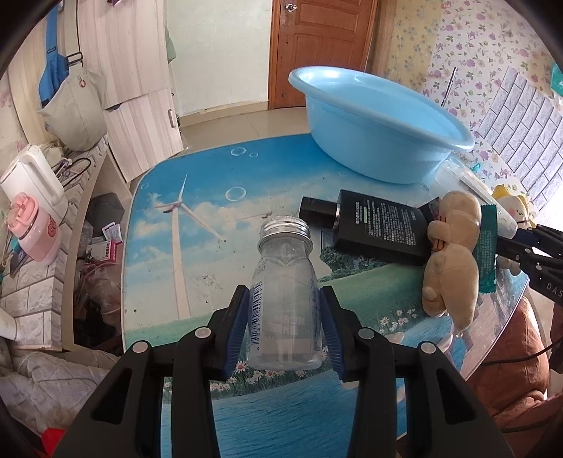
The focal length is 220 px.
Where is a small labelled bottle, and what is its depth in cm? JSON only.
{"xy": [284, 320], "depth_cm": 8.6}
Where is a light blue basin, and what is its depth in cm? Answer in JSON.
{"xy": [387, 132], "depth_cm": 15.9}
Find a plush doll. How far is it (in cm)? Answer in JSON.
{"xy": [450, 283], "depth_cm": 11.7}
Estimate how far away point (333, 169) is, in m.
0.242
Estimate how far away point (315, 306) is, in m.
0.098
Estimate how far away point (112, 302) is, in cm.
51.6
